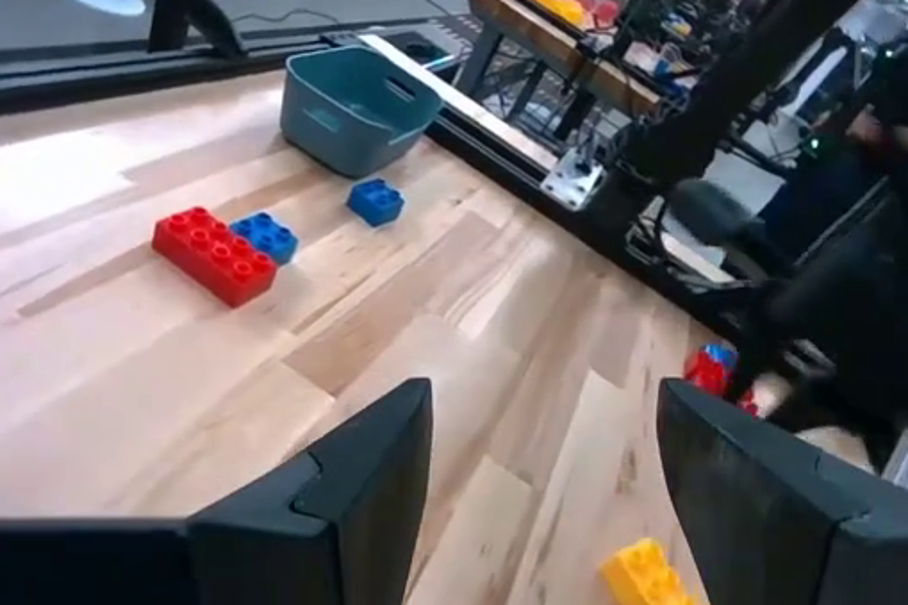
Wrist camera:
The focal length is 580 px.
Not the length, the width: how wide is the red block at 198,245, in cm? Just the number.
3.4

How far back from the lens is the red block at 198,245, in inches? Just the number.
13.0

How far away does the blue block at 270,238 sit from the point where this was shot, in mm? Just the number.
360

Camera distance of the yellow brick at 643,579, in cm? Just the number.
31.5

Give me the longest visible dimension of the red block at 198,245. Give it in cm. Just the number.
6.8

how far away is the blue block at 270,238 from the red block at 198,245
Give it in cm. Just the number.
4.3

